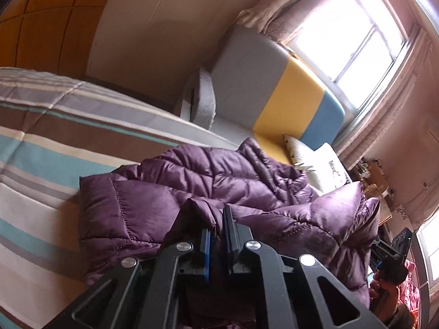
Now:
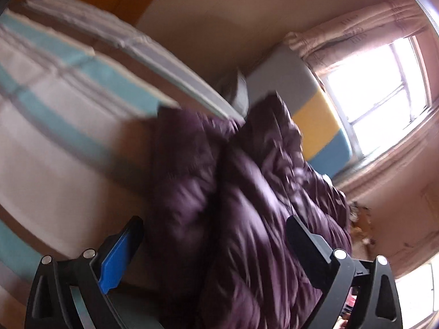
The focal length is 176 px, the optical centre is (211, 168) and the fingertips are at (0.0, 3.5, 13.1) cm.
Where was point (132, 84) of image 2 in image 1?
[60, 156]
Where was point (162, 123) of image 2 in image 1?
[81, 200]
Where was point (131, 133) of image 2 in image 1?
[66, 217]
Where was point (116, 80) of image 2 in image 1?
[45, 159]
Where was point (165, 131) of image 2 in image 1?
[83, 209]
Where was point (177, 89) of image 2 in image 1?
[111, 135]
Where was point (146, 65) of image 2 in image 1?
[76, 120]
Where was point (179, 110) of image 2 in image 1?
[94, 178]
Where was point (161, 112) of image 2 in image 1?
[81, 186]
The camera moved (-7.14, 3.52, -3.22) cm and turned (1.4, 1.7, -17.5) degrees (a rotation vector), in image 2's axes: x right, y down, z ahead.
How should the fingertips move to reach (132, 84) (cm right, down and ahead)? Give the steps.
Same point in image 1: (60, 156)
Lens distortion: too large to triangulate
Depth ≈ 17.0 cm
Right of the camera ≈ -9.1 cm
Down from the camera ≈ -9.6 cm
Offset = (right, down, depth) - fingertips = (-9.1, -9.6, 17.0) - (0.0, 3.5, 13.1) = (-9.1, -13.1, 3.9) cm
Between the fingers? no
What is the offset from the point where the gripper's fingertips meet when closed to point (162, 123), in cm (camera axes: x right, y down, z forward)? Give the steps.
Same point in image 1: (81, 200)
Lens distortion: too large to triangulate
Depth ≈ 14.5 cm
Right of the camera ≈ -4.3 cm
Down from the camera ≈ -3.9 cm
Offset = (right, down, depth) - fingertips = (-4.3, -3.9, 14.5) - (0.0, 3.5, 13.1) = (-4.3, -7.4, 1.4) cm
Between the fingers? no
